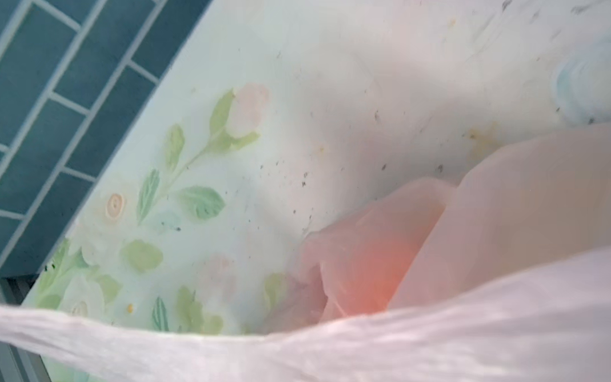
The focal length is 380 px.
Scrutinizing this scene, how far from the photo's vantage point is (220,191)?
0.335 meters

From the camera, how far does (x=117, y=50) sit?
0.436m

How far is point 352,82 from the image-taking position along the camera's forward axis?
0.975 feet

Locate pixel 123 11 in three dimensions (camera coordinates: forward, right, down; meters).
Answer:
(0.423, -0.165, -0.152)

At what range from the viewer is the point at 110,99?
454 mm

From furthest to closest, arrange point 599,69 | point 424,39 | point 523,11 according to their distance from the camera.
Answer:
point 424,39, point 523,11, point 599,69

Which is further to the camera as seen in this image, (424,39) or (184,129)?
(184,129)

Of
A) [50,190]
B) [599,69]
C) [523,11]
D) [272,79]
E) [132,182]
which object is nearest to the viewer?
[599,69]

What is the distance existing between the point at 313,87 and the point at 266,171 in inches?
2.80

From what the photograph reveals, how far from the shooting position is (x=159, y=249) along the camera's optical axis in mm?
353

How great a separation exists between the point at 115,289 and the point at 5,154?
166 mm

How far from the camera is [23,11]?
0.380 metres

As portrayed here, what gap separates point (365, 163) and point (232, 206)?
0.382 feet

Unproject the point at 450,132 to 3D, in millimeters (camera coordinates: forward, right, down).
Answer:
(244, 94, -34)

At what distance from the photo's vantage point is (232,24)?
0.386 metres

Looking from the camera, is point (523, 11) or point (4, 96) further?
point (4, 96)

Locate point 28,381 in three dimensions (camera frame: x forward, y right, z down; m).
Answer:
(0.395, -0.263, 0.174)

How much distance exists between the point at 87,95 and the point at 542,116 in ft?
1.365

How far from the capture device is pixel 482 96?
23.9 cm

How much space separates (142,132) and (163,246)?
0.116 meters

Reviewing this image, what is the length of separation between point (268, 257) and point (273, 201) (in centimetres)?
4.1

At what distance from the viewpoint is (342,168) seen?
279 mm
